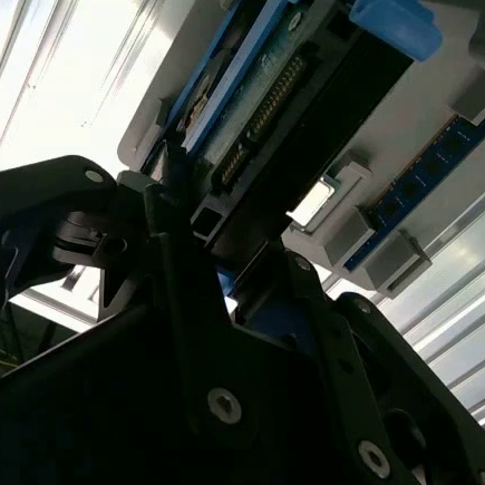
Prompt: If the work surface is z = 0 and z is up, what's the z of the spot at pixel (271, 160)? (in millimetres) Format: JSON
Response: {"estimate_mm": 161}

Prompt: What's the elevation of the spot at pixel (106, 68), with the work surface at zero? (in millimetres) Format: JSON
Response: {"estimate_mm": 0}

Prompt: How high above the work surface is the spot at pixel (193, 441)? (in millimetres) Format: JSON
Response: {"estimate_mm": 220}

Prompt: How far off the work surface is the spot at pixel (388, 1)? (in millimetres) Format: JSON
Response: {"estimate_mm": 167}

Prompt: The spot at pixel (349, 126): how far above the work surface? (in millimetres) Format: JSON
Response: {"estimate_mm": 161}

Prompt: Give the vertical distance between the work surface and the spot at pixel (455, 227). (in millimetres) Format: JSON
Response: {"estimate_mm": 0}

